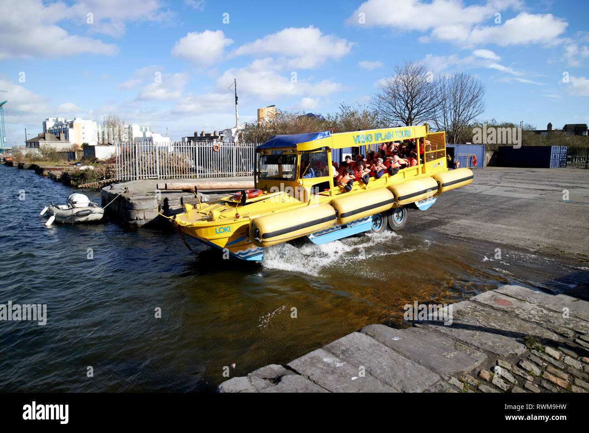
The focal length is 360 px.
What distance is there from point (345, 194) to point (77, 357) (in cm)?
661

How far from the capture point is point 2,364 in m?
5.29

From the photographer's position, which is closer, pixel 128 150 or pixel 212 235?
pixel 212 235

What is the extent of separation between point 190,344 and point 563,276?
25.1 feet

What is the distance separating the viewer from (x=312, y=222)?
7.88m

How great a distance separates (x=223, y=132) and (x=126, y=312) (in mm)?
37584

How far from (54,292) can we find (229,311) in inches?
166

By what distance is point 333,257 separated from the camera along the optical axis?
30.9 feet

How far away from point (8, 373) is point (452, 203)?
1489cm

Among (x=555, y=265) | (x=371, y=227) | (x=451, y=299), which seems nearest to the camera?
(x=451, y=299)

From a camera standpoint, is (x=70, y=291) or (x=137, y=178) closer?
(x=70, y=291)

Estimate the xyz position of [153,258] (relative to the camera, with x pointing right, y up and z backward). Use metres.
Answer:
(-3.94, -1.17, -9.97)

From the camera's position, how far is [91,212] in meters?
14.3

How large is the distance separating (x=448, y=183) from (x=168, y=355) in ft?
30.2

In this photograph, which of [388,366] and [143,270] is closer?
[388,366]

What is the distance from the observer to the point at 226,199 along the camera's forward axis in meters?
9.23

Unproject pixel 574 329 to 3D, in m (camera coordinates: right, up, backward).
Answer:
(3.79, -1.54, -4.83)

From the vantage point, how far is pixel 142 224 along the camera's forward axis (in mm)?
13547

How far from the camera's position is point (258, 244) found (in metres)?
7.35

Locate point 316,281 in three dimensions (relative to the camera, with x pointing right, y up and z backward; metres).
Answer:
(0.48, -1.43, -7.93)

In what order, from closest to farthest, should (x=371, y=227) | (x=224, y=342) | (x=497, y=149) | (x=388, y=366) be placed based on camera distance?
(x=388, y=366) < (x=224, y=342) < (x=371, y=227) < (x=497, y=149)

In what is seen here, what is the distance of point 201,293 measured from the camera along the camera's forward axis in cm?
754

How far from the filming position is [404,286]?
293 inches
